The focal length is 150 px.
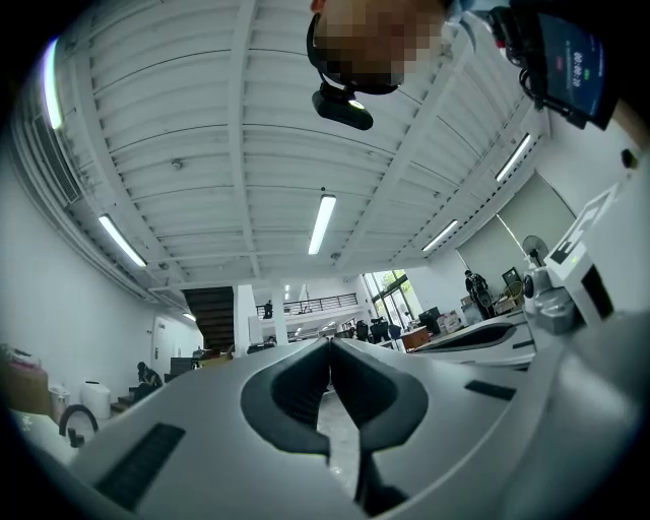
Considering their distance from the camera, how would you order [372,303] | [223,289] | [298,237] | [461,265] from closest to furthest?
1. [298,237]
2. [223,289]
3. [461,265]
4. [372,303]

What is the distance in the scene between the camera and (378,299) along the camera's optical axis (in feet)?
19.852

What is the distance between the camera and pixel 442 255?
4758 mm

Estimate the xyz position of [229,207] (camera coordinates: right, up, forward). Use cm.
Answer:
(-139.7, 75.9, 190.3)

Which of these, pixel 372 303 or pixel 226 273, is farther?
pixel 372 303

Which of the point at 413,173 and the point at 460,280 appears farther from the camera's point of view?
the point at 460,280

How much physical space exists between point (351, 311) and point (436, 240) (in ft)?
13.341

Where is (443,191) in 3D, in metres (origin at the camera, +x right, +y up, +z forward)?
(2.315, 1.397, 2.496)

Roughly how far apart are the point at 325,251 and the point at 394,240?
5.927ft

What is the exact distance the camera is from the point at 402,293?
549.3cm

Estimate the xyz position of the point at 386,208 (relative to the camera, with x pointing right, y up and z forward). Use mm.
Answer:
(1095, 976, 2677)

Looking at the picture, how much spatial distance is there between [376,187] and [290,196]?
1.303 m

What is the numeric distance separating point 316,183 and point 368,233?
168.3cm

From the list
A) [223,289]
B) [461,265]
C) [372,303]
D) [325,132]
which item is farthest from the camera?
[372,303]

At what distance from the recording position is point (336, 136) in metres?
1.453

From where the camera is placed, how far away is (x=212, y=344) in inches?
142.58

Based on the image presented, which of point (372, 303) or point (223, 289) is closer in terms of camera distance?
point (223, 289)

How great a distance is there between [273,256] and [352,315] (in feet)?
14.318

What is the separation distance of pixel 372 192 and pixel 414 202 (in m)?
1.074

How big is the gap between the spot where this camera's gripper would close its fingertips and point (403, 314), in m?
6.303

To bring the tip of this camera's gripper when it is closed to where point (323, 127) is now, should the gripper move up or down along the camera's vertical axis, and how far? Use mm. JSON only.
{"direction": "up", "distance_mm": 1489}

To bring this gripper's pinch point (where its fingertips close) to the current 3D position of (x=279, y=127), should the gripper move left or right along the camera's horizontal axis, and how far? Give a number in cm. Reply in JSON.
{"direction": "left", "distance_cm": 49.7}

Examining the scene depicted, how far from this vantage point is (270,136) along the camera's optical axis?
1.306 meters

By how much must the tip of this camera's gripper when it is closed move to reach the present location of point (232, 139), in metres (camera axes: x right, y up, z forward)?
(-0.900, 1.191, 0.967)

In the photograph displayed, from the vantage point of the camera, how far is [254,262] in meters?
2.828

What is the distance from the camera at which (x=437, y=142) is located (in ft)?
5.316

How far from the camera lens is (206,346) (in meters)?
3.497
